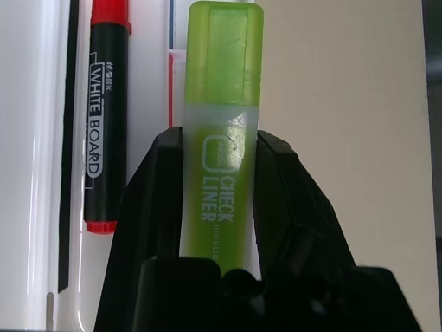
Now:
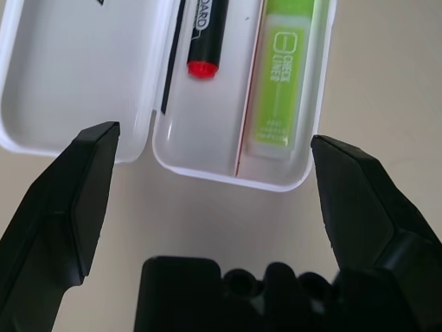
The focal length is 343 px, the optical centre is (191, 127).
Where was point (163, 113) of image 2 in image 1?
[63, 290]
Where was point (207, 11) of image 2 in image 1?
[98, 152]
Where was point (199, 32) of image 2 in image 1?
[92, 181]
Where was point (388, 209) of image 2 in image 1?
on the gripper
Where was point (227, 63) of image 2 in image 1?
hidden
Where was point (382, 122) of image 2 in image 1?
hidden
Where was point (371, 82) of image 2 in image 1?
hidden
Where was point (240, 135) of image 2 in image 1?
hidden
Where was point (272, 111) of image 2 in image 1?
hidden
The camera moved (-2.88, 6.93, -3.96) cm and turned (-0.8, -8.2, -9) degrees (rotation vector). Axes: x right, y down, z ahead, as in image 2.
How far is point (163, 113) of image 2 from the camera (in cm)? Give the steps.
Match in image 1: (63, 290)
Lens distortion: small
Without the rotation = (63, 290) rotated by (0.8, 8.2, 9) degrees = (95, 260)
Parallax in y = 260 − 113 = 147 px
Pixels from centre = 260 − 127 = 133 px
Depth = (focal length × move down − pixels from centre × move ahead) / parallax = (343 × 6.93 − 133 × (-3.96)) / 147 = (2376.99 − (-526.68)) / 147 = 2903.67 / 147 = 19.8 cm
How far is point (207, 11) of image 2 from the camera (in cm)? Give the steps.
Match in image 1: (98, 152)
Lens distortion: small
Without the rotation = (98, 152) rotated by (0.8, 8.2, 9) degrees = (147, 136)
Parallax in y = 136 − 11 = 125 px
Pixels from centre = 136 − 127 = 9 px
Depth = (focal length × move down − pixels from centre × move ahead) / parallax = (343 × 6.93 − 9 × (-3.96)) / 125 = (2376.99 − (-35.64)) / 125 = 2412.63 / 125 = 19.3 cm
